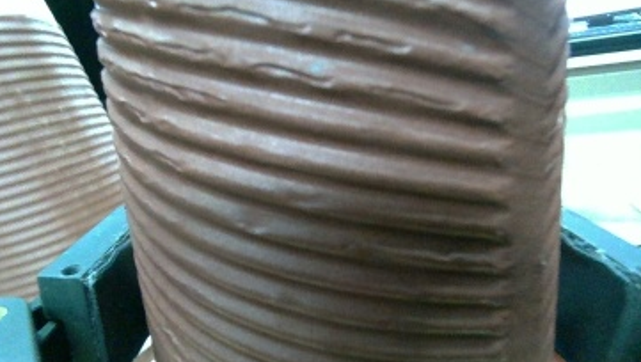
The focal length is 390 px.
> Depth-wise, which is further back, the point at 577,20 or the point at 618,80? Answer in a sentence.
The point at 577,20 is further.
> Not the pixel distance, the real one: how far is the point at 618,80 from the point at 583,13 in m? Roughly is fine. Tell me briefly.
Estimated: 0.4 m.
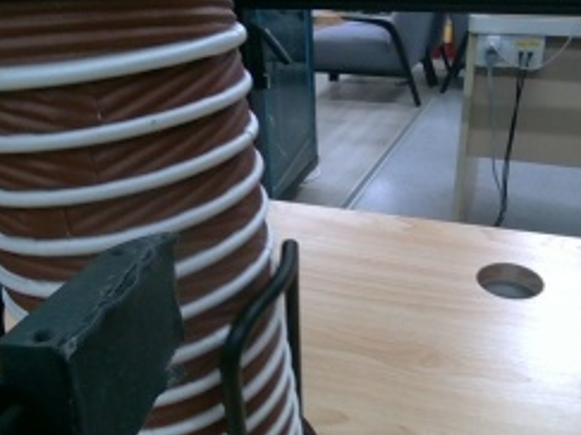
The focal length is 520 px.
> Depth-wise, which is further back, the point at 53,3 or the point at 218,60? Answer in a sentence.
The point at 218,60 is further.
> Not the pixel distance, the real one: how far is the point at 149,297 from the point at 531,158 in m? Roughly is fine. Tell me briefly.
Estimated: 1.5 m.
